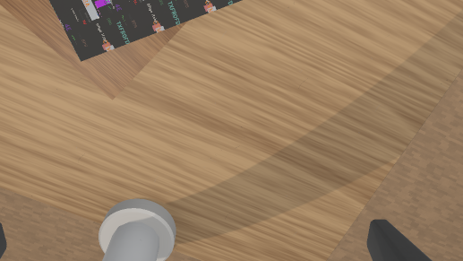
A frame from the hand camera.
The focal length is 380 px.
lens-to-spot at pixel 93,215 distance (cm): 46.3
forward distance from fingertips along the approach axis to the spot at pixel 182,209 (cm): 28.9
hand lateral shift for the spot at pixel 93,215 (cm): 14.7 to the left
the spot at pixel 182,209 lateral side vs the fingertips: left
